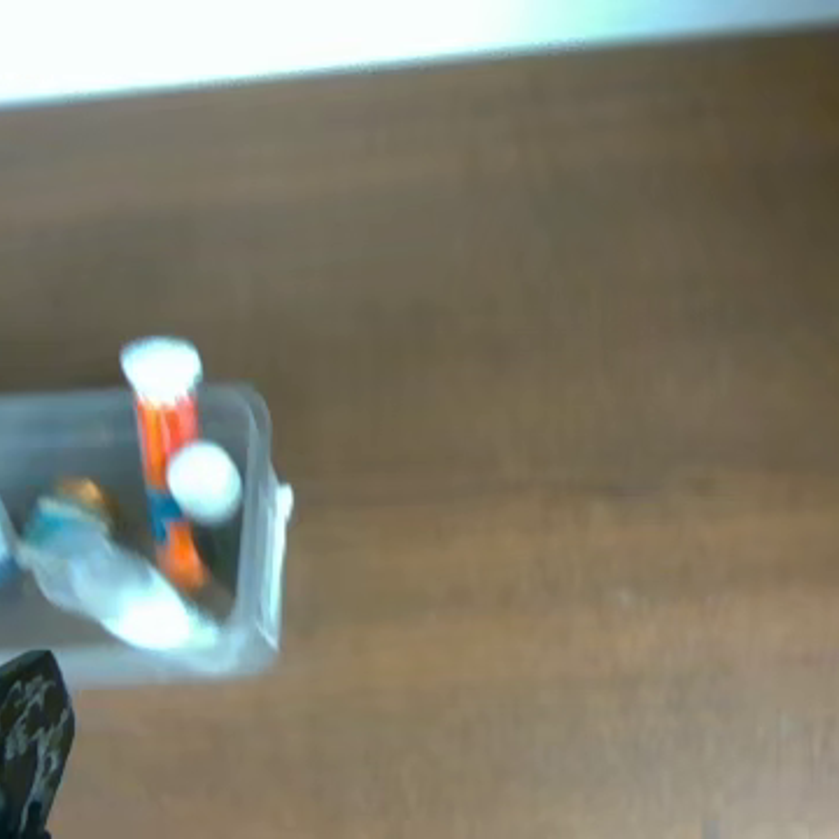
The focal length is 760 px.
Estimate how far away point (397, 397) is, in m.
0.49
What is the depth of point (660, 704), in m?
0.39
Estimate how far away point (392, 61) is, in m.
0.66
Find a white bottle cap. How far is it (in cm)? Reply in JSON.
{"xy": [159, 360], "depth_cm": 34.7}
